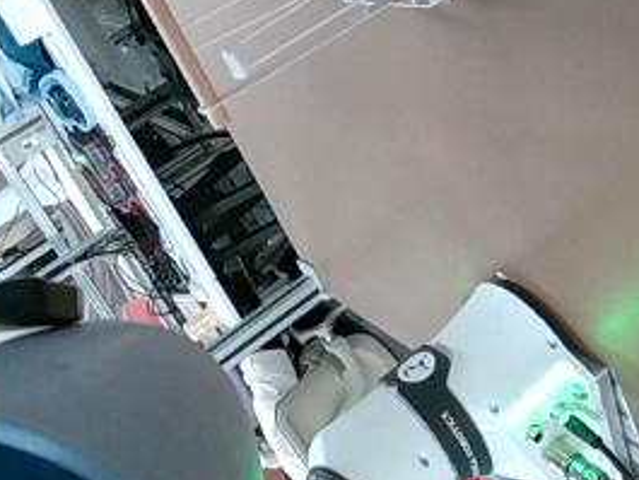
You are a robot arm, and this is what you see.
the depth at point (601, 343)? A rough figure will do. The distance from the camera to point (601, 343) is 81 cm.
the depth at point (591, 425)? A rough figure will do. The distance from the camera to point (591, 425) is 87 cm.
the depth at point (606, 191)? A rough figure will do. The distance from the camera to point (606, 191) is 65 cm.
